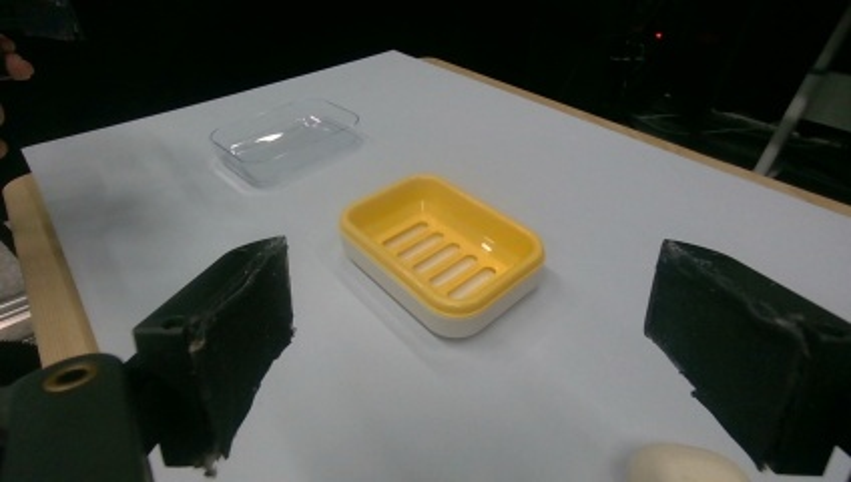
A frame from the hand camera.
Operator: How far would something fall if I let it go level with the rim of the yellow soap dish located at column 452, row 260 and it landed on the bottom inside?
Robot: 0.026 meters
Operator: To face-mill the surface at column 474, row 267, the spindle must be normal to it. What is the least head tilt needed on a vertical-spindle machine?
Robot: 1°
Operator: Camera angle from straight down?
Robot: 50°
